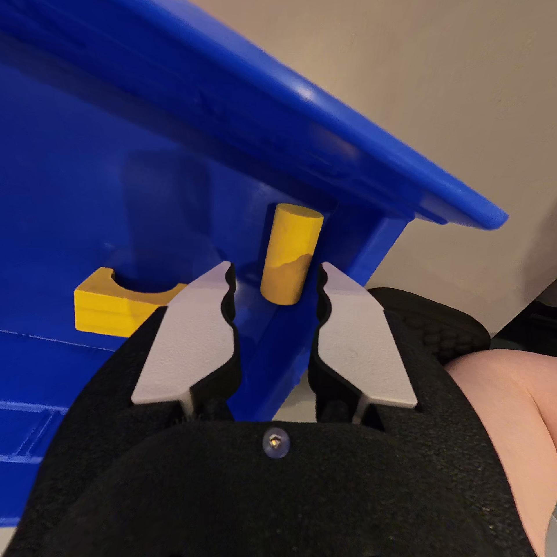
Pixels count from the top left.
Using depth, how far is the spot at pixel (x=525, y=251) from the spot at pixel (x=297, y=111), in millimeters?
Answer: 261 millimeters.
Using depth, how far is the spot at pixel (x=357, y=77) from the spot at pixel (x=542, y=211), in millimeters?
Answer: 187 millimeters.
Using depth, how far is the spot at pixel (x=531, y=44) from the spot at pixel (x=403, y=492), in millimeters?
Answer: 227 millimeters.
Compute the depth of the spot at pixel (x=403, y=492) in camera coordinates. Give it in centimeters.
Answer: 4.3 centimeters.
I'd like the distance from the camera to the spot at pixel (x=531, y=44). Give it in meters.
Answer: 0.132 meters.
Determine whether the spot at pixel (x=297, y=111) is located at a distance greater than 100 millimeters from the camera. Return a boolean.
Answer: False
